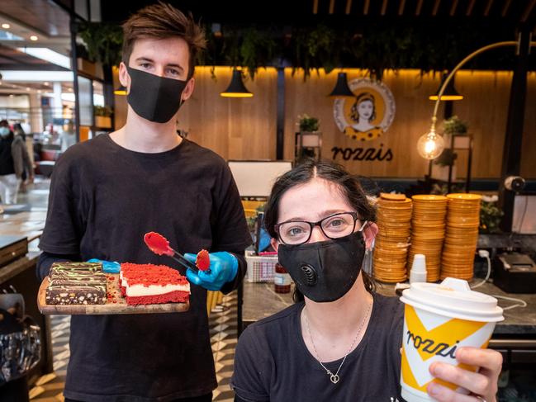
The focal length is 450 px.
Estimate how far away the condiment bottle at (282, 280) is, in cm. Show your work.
Opposite edges: (279, 263), (279, 293)
Real size ≈ 18.2 cm
Apparent size = 293 − 263 = 30 px
Depth = focal length × real size / apparent size = 450 × 18.2 / 30 = 273.0 cm
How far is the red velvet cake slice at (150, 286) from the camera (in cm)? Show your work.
Opposite edges: (119, 284), (189, 284)
Real size ≈ 24.3 cm
Apparent size = 189 − 119 = 70 px
Depth = focal length × real size / apparent size = 450 × 24.3 / 70 = 156.2 cm
